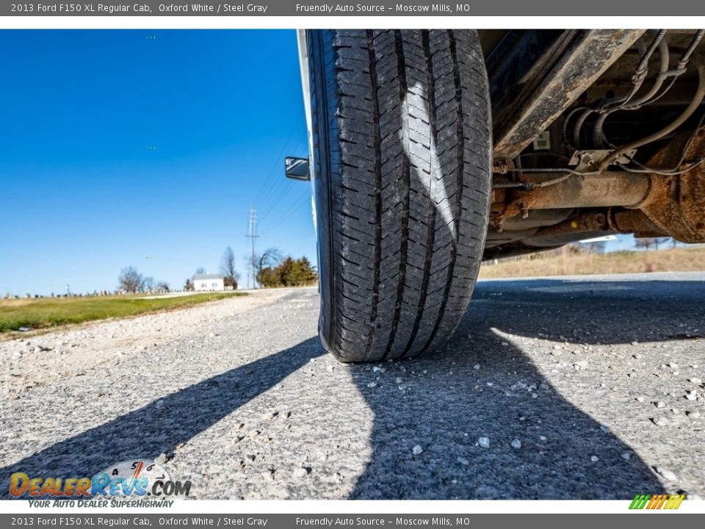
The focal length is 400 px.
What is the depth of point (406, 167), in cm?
59.4
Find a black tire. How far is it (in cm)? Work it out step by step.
Position in the image: (398, 186)
Endpoints: (392, 356), (401, 30)
Span in the image = sqrt((401 - 392)**2 + (356 - 30)**2) = 326 px
Real span ~ 50.0 cm
Depth = focal length * real span / span in the image = 400 * 50.0 / 326 = 61.3 cm
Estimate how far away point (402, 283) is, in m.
0.65
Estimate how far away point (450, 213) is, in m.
0.63
